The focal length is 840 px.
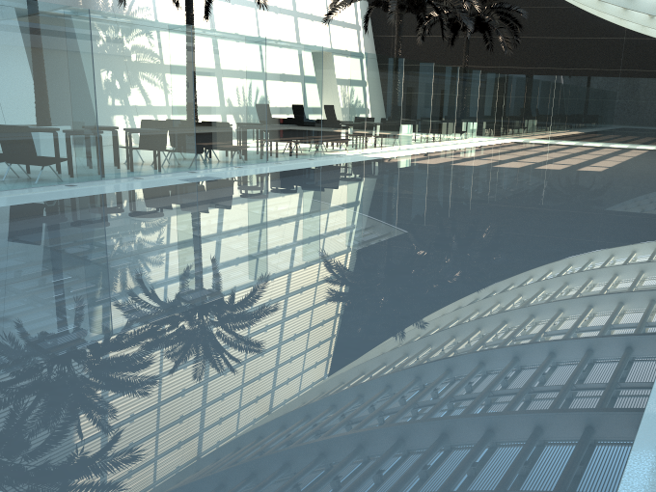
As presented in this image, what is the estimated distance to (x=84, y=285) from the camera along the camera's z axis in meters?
7.13

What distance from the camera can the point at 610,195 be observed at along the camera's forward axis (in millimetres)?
15836

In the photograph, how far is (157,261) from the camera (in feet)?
26.9

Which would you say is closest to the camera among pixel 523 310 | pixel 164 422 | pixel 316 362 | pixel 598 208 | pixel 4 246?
pixel 164 422

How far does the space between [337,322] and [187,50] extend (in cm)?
1199

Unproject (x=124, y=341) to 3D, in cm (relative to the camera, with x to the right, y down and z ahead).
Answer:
(-131, 62, 549)

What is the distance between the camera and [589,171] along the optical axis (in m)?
21.6

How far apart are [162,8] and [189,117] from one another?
11.4 m

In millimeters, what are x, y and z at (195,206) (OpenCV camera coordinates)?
(-1867, -520, 12318)

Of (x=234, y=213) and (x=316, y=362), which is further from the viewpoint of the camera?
(x=234, y=213)

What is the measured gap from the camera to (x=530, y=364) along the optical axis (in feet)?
17.1

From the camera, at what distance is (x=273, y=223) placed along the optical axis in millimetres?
10959

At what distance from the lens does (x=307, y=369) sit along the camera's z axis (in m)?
4.99

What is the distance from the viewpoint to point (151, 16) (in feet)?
88.3

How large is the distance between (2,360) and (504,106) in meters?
35.6

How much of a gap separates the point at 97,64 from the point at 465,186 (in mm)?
6862

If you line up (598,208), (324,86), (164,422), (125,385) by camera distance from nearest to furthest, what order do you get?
(164,422) < (125,385) < (598,208) < (324,86)

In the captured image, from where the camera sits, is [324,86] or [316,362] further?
[324,86]

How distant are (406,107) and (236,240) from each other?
62.6 feet

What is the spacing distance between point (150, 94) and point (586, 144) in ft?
81.3

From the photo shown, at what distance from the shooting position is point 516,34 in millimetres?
39334

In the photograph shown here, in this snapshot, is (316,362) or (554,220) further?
(554,220)

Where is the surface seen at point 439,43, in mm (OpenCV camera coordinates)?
(5156, -9076, 40908)
